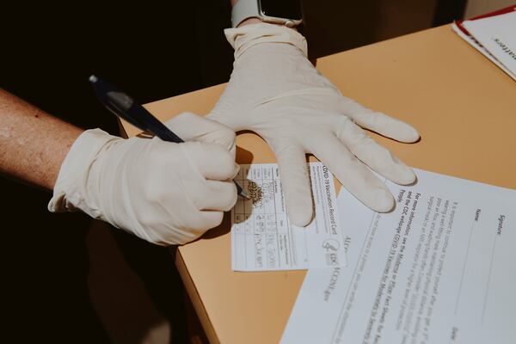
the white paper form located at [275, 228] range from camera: 0.40 m
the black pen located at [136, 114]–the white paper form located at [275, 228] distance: 0.13 m
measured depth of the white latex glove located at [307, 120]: 0.46 m
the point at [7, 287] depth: 0.53 m
